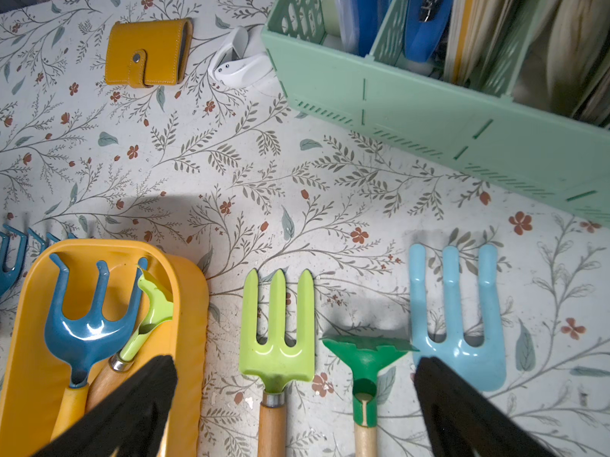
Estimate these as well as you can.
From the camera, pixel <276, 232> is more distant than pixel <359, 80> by 77 millimeters.
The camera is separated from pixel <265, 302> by 251 millimeters.
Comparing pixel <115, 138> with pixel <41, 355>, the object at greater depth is pixel <115, 138>.
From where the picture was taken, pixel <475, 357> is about 205 millimeters away.
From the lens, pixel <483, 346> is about 205 millimeters away.
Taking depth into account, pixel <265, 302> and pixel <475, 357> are 180 millimeters apart.
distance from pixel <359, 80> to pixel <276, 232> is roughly 144 millimeters
